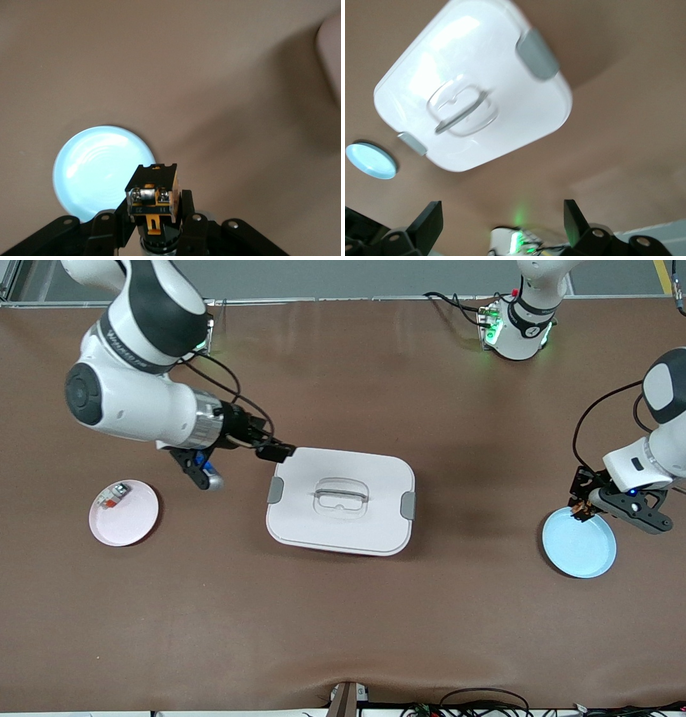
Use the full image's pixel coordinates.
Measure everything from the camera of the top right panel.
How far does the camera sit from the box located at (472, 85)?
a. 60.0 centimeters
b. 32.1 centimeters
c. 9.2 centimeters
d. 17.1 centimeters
b.
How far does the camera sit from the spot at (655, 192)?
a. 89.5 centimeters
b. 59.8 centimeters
b.
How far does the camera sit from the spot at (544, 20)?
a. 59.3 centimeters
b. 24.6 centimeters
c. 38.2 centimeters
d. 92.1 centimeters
c.
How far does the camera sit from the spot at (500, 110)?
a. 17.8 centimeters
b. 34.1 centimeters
b.
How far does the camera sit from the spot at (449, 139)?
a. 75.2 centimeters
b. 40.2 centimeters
b.
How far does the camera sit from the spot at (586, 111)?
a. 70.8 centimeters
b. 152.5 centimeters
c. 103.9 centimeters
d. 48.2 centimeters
d.
